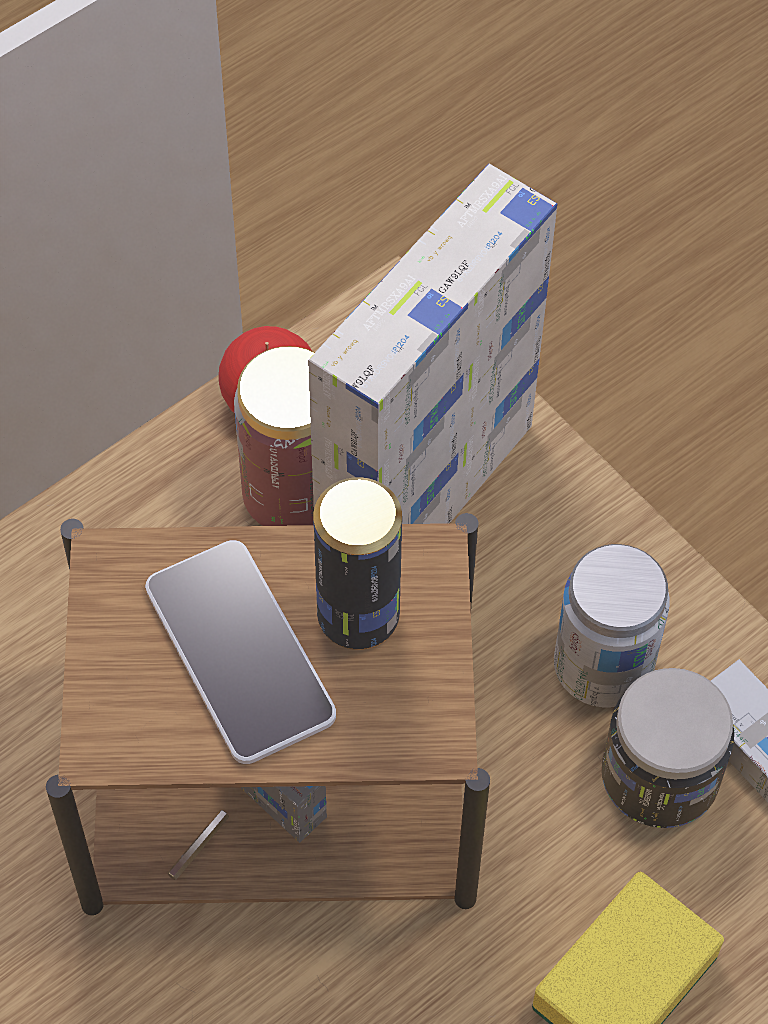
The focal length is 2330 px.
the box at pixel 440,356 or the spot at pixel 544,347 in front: box at pixel 440,356
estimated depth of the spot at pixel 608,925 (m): 1.58
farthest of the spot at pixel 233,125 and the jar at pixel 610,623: spot at pixel 233,125
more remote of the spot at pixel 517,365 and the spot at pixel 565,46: spot at pixel 565,46
